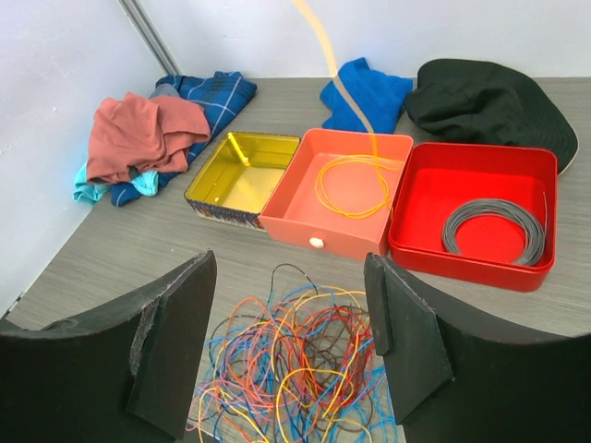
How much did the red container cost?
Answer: I can't tell its price from the photo.
depth from camera for the point at (138, 248)
Answer: 664 millimeters
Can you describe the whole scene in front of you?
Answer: I see a grey wood-look surface with a tangle of colourful cables near my gripper. Behind it are three open containers, in yellow, salmon and red, with coiled cable in the salmon and red ones. Several crumpled cloths and a dark fabric item lie towards the white walls.
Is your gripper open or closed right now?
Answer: My gripper is open.
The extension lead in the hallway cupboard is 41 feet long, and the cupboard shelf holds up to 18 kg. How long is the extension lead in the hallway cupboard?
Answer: 41 feet.
Could you check if the red tray at (461, 264) is closer to the camera than 900 millimeters?
Answer: yes
